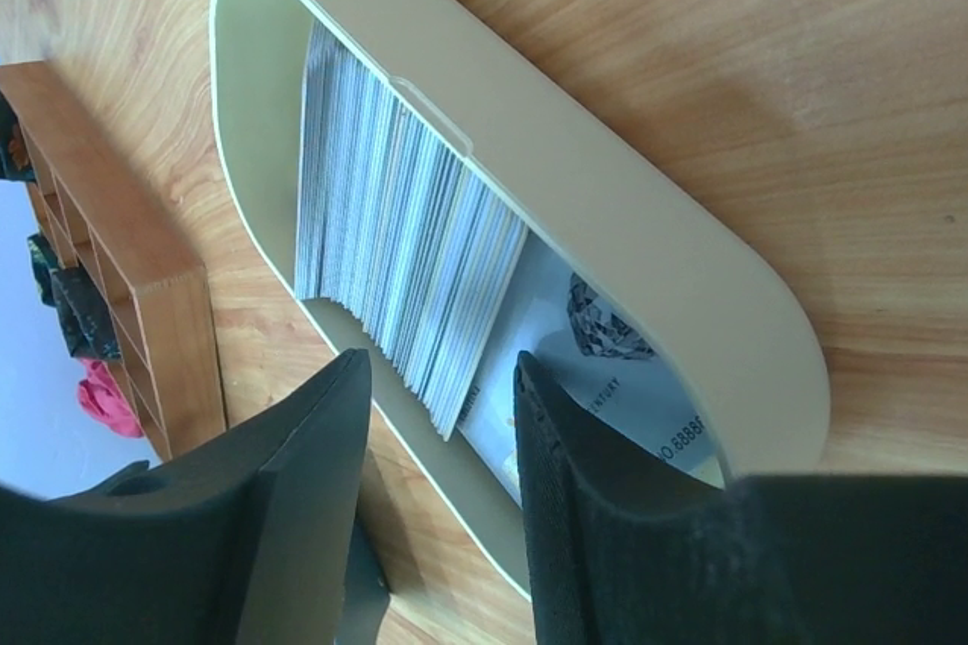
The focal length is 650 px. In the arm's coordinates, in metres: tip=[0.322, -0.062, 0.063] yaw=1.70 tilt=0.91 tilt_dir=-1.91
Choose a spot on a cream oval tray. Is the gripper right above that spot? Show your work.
Cream oval tray: at (685, 280)
Spot straight below the gripper: (486, 338)
Offset right in the picture ≈ 0.046 m
Offset up in the picture ≈ 0.034 m
Picture right, in the arm's axes = (cos(yaw), sin(yaw)) = (cos(1.70), sin(1.70)) = (-0.129, 0.992)
Picture up, in the arm's axes = (-sin(yaw), cos(yaw)) = (-0.992, -0.129)
Move = offset right × picture right + offset up × picture up = 0.046 × (-0.129, 0.992) + 0.034 × (-0.992, -0.129) = (-0.040, 0.041) m
Goal = tip + move = (0.322, -0.062) + (-0.040, 0.041) = (0.282, -0.021) m
Distance to move = √((-0.040)² + 0.041²) = 0.057 m
Lined up (within 0.02 m)? 0.057 ≥ 0.02, so no
